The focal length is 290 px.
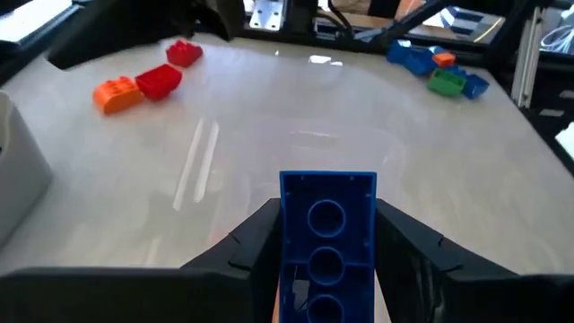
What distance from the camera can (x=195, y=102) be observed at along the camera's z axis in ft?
1.223

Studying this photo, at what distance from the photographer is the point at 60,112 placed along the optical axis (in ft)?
1.093

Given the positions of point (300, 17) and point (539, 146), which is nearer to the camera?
point (539, 146)

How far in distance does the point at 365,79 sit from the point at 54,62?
396 mm

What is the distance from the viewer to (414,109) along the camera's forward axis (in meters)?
0.417

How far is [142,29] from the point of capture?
175 mm

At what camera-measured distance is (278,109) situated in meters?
0.383

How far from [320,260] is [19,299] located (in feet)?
0.242

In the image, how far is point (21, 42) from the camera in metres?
0.385

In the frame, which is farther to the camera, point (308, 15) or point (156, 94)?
point (308, 15)

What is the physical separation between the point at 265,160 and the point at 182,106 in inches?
5.33

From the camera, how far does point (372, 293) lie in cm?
9.1

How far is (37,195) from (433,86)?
50.7cm

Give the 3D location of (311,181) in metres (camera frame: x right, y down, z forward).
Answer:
(0.007, 0.006, 0.096)

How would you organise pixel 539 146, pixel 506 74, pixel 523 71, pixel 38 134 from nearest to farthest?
pixel 38 134 < pixel 539 146 < pixel 523 71 < pixel 506 74

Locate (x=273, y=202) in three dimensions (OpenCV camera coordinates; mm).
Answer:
(-6, 13, 102)

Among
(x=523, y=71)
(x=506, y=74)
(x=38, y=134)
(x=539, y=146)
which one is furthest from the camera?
(x=506, y=74)

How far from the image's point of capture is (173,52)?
41.1 centimetres

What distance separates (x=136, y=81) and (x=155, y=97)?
2.9cm

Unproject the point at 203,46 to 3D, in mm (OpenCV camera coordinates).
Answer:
(-139, -189, 464)

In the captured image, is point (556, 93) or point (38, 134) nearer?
point (38, 134)

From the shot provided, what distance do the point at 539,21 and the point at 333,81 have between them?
0.342m

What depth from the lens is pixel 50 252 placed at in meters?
0.231
